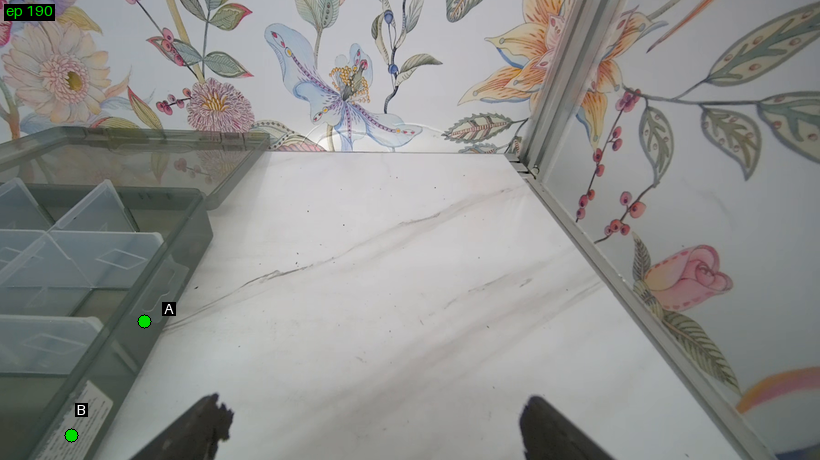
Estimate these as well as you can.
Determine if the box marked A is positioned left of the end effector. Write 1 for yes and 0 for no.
1

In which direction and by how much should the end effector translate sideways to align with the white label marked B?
13.8 cm to the left

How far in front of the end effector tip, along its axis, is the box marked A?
approx. 8.9 cm

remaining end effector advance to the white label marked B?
approx. 2.9 cm

